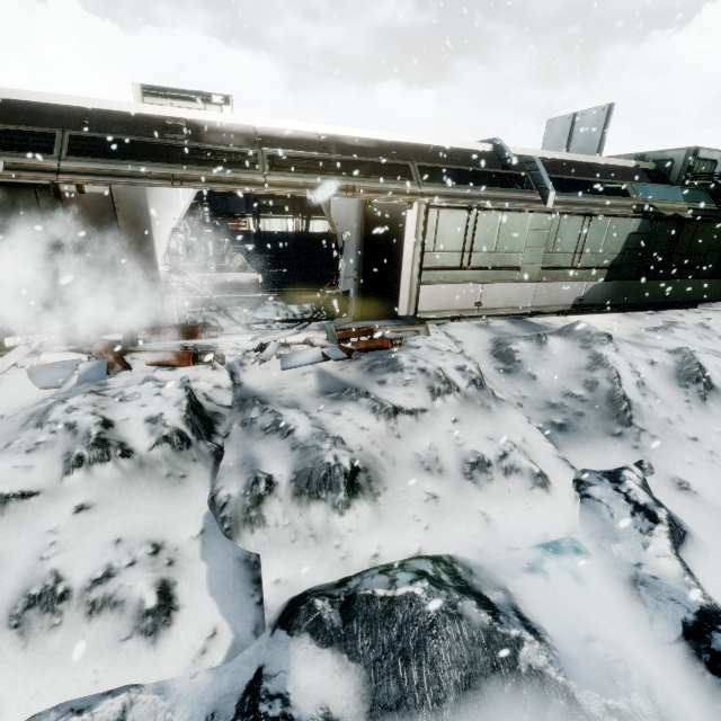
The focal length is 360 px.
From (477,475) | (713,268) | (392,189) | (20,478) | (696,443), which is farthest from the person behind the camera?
(713,268)

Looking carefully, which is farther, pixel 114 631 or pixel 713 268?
pixel 713 268

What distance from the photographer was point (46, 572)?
3.28 metres

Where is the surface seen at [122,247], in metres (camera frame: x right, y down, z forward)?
(-4.41, -2.10, 6.67)

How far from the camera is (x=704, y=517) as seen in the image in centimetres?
499

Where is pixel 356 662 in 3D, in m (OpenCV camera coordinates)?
(-0.03, 2.57, 3.06)

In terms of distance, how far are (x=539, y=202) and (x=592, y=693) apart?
32.7 ft

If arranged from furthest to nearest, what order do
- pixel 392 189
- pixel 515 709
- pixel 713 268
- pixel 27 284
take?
pixel 713 268, pixel 392 189, pixel 27 284, pixel 515 709

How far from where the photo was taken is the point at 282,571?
389 cm

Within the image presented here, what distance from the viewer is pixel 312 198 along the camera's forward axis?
1437 centimetres

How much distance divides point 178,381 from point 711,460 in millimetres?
8711

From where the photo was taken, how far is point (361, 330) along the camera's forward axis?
8.05 m

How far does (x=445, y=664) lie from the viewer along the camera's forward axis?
3037 millimetres

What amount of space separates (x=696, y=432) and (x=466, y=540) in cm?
502

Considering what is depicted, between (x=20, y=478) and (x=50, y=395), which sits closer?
(x=20, y=478)

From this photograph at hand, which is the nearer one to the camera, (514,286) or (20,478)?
(20,478)

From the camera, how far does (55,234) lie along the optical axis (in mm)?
6418

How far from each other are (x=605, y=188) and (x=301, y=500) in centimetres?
1743

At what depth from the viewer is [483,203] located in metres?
8.98

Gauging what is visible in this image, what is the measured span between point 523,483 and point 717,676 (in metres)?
2.34

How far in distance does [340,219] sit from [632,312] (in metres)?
10.3

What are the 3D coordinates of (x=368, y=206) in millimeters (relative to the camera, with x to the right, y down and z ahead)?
(188, -3416, 8008)

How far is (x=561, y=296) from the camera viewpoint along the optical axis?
1052 cm
